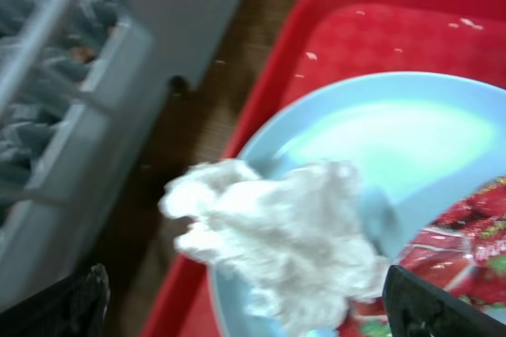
Input: To grab the pale blue plate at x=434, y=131, do I steer left or right?
A. right
B. left
Output: A
Input: Using the camera on my hand, how far up or down is the pale blue plate from where I point?
A. 2.1 cm up
B. 2.1 cm down
Output: A
Input: Moving forward 4 cm along where it's aimed, does the hand stay short of the white tissue?
A. No
B. Yes
Output: A
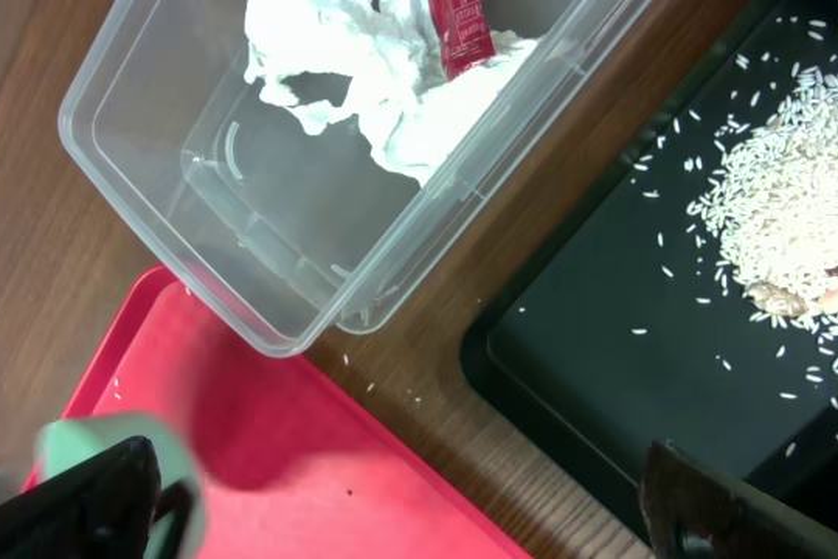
Input: To grab the black tray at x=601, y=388, do I steer left or right?
A. right
B. left
Output: A
Input: Using the camera on my hand, how far up or down is the red wrapper from where I point?
A. 7.5 cm down
B. 7.5 cm up
Output: B
Input: Moving forward 15 cm along where it's aimed, does the hand stay short of the red wrapper?
A. No
B. Yes
Output: B
